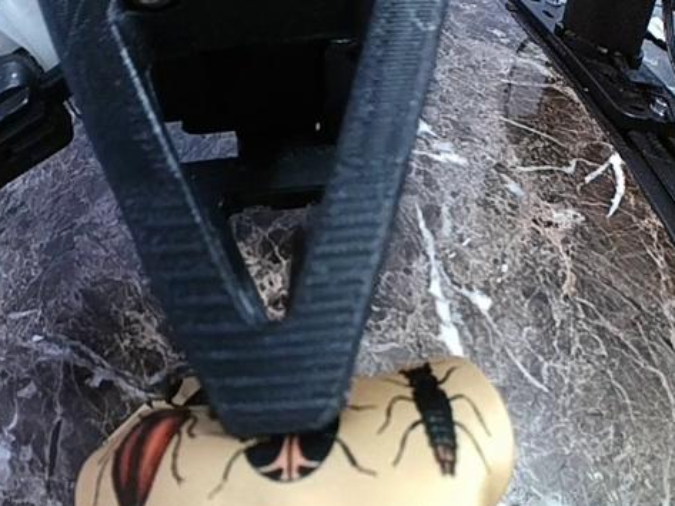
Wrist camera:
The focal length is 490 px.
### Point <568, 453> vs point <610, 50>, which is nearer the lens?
point <568, 453>

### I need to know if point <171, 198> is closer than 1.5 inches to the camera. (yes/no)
no

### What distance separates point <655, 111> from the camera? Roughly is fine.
10 inches

